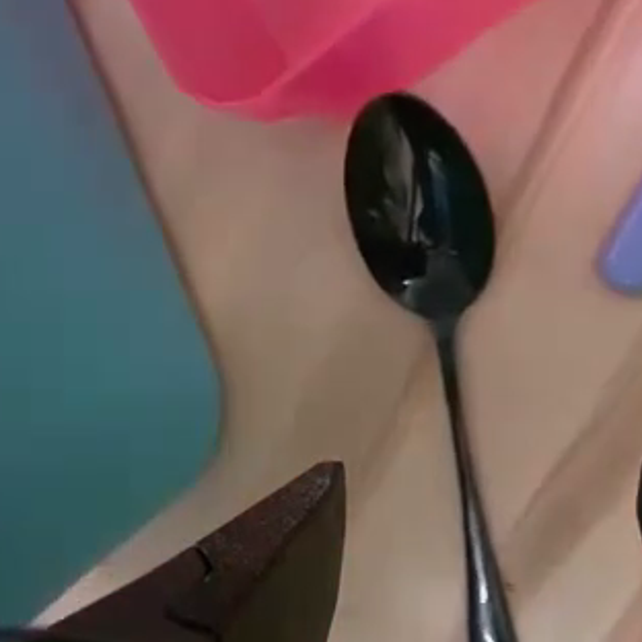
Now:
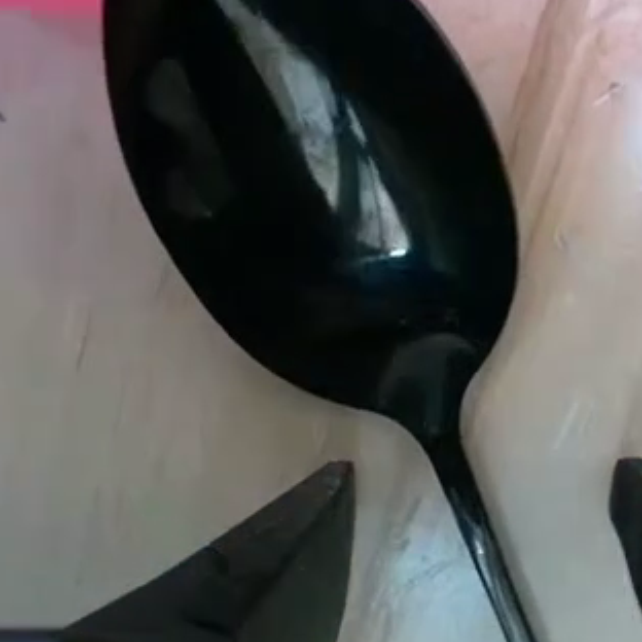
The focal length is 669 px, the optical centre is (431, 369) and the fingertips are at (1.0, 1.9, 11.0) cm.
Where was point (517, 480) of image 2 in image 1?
[476, 374]
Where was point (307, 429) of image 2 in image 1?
[382, 328]
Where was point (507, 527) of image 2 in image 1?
[468, 409]
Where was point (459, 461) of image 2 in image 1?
[450, 360]
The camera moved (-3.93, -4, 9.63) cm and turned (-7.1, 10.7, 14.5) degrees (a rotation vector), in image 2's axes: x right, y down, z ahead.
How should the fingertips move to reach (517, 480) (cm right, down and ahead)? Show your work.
In image 1: (476, 374)
Lens distortion: small
Corrected for the turn = (476, 374) rotated by (7.1, -10.7, -14.5) degrees = (341, 296)
Shift in y = 296 - 480 = -184 px
Pixels from centre = 296 - 369 = -73 px
Depth = (focal length × move down - pixels from centre × move ahead) / shift = (669 × (-4) - (-73) × 9.63) / (-184) = (-2676 - (-702.99)) / (-184) = -1973.01 / (-184) = 10.7 cm
Right of the camera = (x - centre x) × depth / focal length = (517 - 431) × 10.7 / 669 = 1.4 cm
Down from the camera = (y - centre y) × depth / focal length = (480 - 369) × 10.7 / 669 = 1.8 cm
Offset = (right, down, depth) - fingertips = (1.4, 1.8, 10.7) - (1.0, 1.9, 11.0) = (0.4, -0.1, -0.3) cm
Between the fingers? yes
